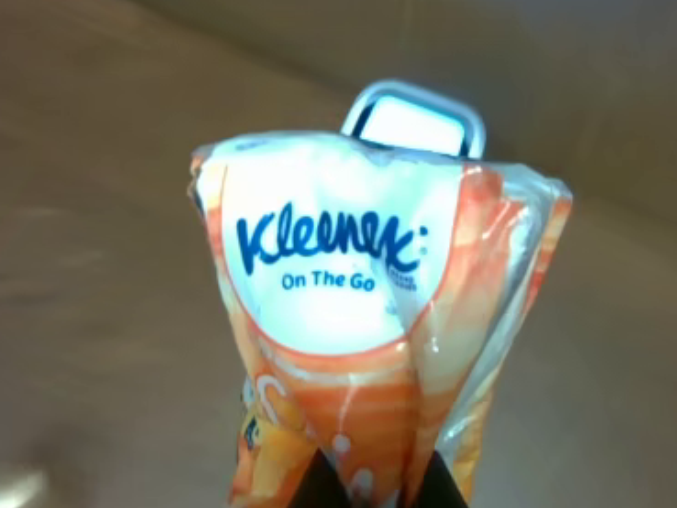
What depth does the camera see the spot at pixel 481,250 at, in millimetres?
73 millimetres.
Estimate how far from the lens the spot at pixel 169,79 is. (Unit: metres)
0.497 metres.
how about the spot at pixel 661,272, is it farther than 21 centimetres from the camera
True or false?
True.
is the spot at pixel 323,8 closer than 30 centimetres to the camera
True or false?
False.
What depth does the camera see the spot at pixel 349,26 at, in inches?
18.0 inches.
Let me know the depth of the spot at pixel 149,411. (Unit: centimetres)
37.6 centimetres.
